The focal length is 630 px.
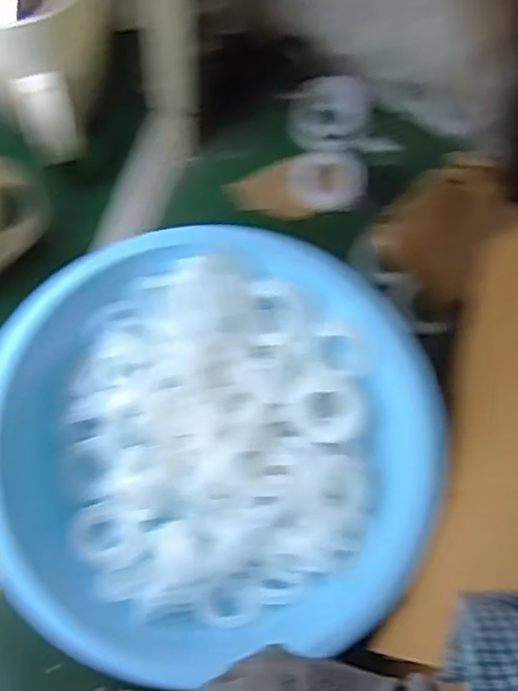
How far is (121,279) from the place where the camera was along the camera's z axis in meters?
0.553

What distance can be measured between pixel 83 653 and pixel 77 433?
0.203m

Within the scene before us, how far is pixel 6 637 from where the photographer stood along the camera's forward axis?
568mm

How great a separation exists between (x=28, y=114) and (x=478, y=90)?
0.464 m

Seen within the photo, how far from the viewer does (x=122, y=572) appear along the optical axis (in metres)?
0.535

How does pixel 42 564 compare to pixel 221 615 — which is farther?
pixel 221 615

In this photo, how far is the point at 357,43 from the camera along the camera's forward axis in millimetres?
745

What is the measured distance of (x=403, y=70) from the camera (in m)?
0.743

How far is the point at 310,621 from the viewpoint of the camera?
0.504m

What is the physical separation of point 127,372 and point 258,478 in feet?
0.510

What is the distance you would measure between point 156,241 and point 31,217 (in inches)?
7.67

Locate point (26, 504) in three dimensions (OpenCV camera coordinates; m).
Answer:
(-0.197, 0.134, 0.498)

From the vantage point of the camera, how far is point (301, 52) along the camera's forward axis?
76.2 cm

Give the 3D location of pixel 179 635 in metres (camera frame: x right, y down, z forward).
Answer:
(-0.071, 0.254, 0.510)

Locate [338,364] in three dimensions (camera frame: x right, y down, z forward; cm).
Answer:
(6.6, 2.2, 56.7)

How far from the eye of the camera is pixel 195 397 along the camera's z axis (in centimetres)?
55.3

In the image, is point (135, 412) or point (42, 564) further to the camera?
point (135, 412)

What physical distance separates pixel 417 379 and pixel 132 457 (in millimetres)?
252

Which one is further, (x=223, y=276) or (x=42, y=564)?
(x=223, y=276)

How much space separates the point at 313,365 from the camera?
57.0 cm
